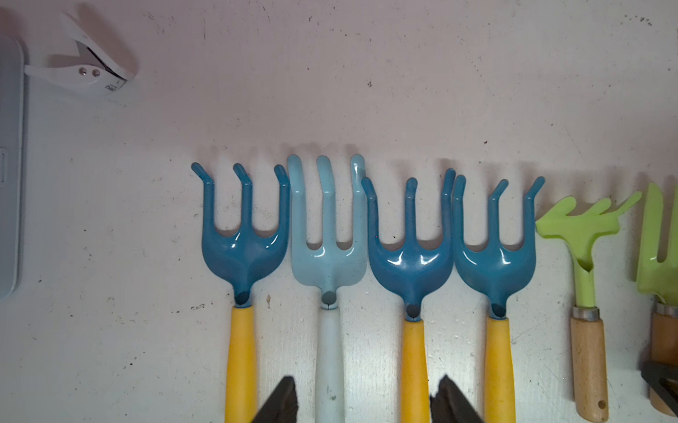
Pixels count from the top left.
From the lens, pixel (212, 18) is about 26.8 cm away.
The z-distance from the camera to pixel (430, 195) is 25.7 cm.
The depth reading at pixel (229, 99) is 26.6 cm.
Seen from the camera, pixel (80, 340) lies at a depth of 27.0 cm.
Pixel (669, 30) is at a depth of 24.7 cm.
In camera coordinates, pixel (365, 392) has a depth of 25.7 cm.
